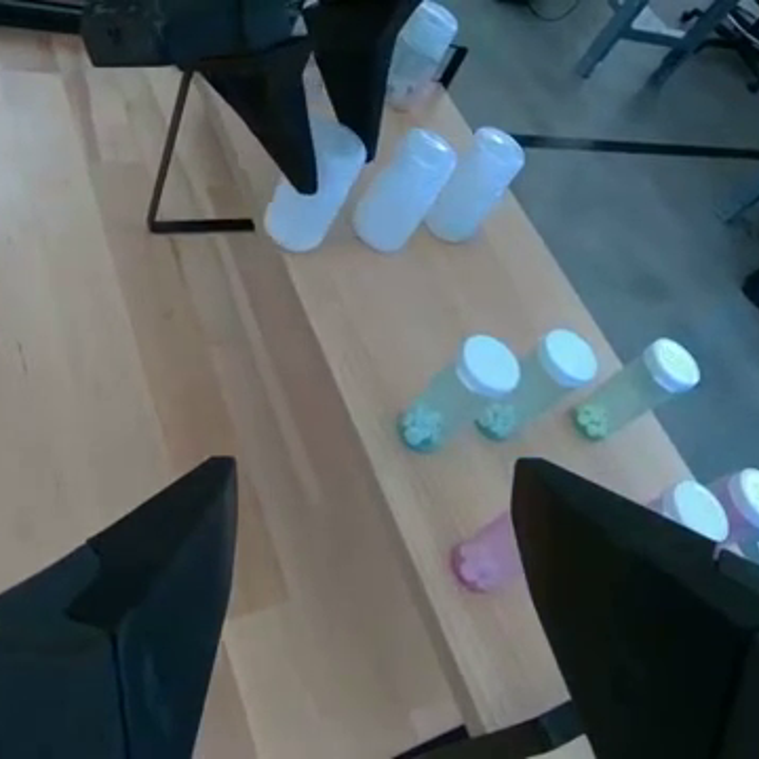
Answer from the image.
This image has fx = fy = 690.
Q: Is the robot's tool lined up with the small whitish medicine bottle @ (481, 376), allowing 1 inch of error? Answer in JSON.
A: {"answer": false}
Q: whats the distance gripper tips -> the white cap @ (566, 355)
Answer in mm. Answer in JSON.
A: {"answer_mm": 215}
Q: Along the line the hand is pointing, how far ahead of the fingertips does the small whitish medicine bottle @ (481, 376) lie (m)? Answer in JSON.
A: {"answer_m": 0.156}
